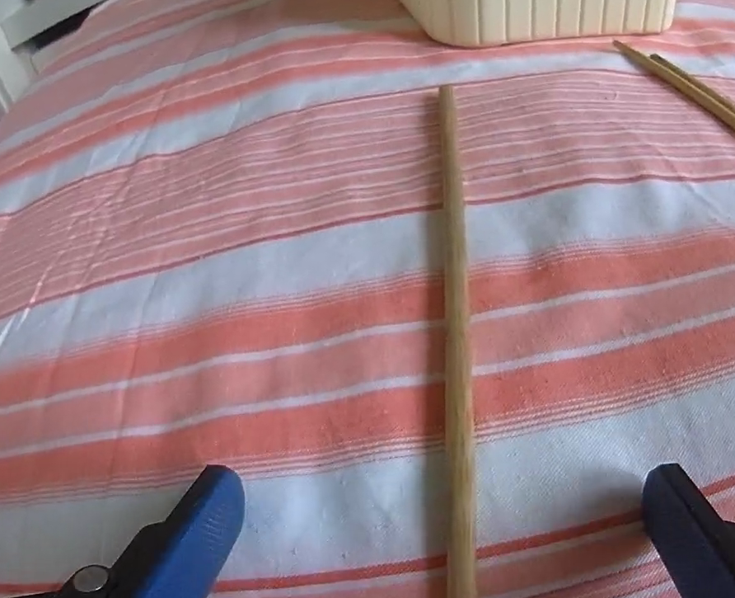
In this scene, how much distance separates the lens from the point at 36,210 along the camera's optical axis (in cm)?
22.5

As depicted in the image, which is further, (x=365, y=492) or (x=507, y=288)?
(x=507, y=288)

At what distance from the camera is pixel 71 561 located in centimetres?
11.2

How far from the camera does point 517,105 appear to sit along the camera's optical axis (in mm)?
201

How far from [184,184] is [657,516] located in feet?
0.677

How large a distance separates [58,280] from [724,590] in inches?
9.16

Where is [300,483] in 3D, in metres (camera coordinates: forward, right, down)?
(0.118, -0.017, 0.044)

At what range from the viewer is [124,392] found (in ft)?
0.474

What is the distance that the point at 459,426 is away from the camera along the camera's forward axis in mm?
120

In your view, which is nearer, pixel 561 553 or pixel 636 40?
pixel 561 553

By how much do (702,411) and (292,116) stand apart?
0.656ft

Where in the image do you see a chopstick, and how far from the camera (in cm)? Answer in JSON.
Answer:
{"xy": [457, 410], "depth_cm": 12.3}

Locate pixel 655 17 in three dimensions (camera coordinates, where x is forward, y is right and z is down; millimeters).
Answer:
(234, 163, -172)

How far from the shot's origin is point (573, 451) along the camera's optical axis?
11.0 cm

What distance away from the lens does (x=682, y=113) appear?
0.187 m

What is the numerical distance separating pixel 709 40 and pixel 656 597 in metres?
0.314

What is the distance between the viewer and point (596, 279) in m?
0.140

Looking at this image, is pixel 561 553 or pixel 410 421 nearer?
pixel 561 553
